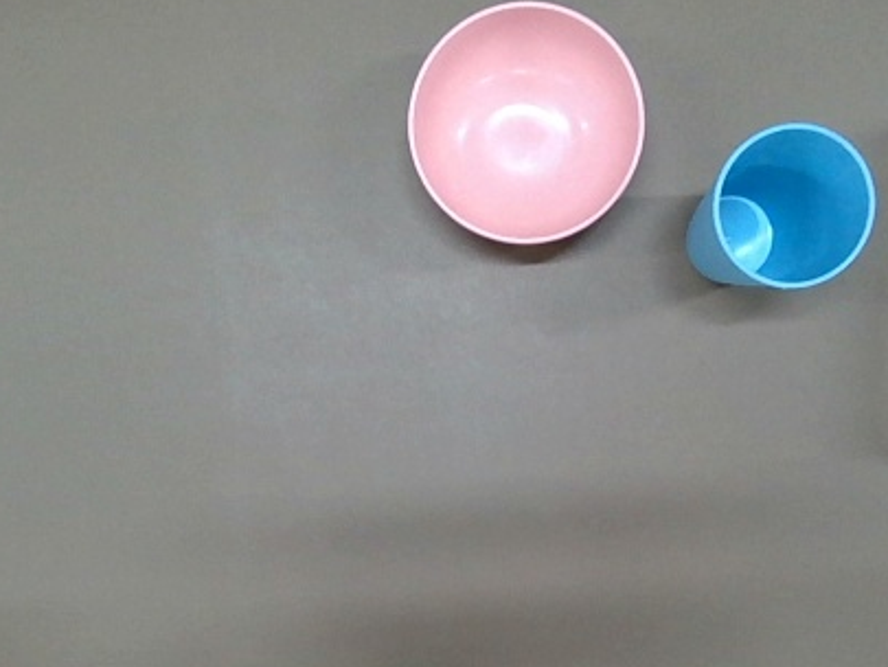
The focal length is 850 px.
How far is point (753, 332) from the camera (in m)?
0.546
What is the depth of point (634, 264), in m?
0.544
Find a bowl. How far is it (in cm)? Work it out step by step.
Position in the image: (527, 115)
Edge pixels: (526, 1), (526, 242)
Size in pixels = 242 - 1 = 241 px
Physical size ~ 13.5 cm
Distance = focal length * physical size / size in pixels = 850 * 13.5 / 241 = 47.6 cm
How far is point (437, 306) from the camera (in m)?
0.549
